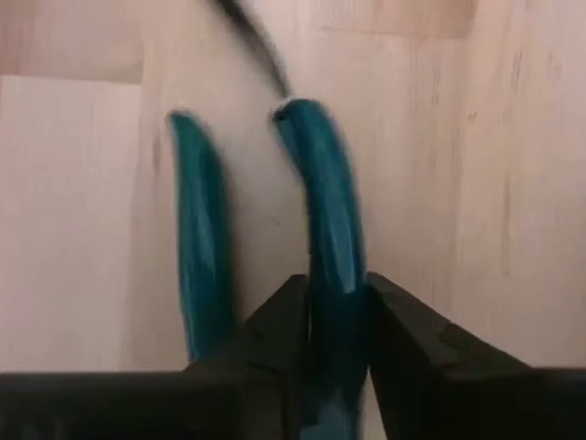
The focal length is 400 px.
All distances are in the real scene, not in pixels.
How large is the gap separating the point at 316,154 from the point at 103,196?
6.2 cm

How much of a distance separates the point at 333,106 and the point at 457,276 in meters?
0.060

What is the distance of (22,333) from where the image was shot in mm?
111

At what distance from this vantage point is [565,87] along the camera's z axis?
0.112 m

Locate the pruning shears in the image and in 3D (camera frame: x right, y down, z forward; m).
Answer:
[335, 220], at (0.010, 0.000, 0.095)

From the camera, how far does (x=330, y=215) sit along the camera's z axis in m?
0.095

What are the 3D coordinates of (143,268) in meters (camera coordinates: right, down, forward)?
(-0.042, 0.014, 0.112)

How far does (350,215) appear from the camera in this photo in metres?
0.097

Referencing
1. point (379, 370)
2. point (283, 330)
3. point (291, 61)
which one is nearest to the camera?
point (283, 330)

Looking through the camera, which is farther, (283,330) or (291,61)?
(291,61)

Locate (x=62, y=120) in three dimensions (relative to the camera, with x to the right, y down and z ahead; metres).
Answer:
(-0.065, -0.028, 0.113)

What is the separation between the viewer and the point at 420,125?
0.368 feet

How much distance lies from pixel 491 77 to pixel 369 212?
0.053 metres

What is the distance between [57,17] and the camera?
113 millimetres

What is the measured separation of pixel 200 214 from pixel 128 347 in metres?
0.045

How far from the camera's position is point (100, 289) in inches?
4.39

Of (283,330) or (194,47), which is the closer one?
(283,330)

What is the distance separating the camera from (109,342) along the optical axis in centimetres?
11.1
